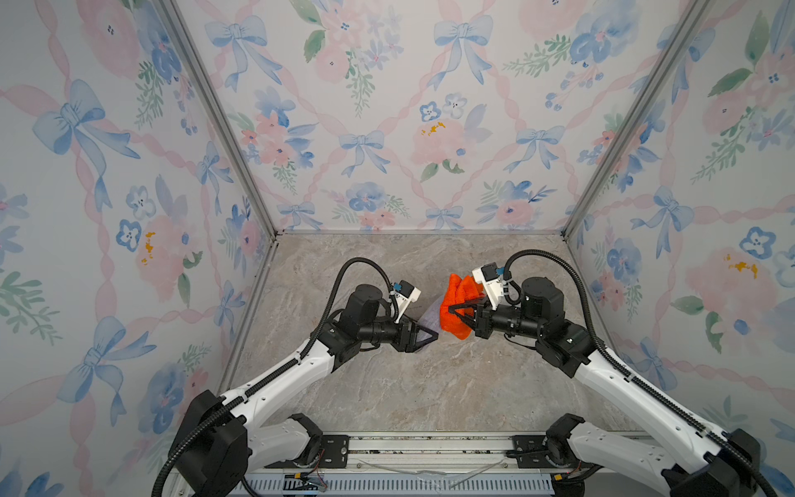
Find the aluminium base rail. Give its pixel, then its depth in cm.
(392, 464), 74.7 cm
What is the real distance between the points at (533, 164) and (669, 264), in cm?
48.6
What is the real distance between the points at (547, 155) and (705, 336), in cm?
64.5
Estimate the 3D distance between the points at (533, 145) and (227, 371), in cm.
118.7
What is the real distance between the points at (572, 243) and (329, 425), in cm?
111.2
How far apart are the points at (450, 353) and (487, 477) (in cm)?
31.1
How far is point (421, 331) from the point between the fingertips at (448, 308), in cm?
10.5
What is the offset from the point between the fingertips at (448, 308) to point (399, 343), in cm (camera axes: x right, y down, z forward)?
-11.1, 7.0, -4.2
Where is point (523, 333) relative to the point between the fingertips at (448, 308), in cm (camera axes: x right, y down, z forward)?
13.5, 3.7, -8.9
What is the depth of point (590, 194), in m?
1.092
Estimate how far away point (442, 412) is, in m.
0.819
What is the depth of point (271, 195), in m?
1.132
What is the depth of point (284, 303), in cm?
103.1
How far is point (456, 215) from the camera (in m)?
1.218
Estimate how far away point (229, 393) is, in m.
0.445
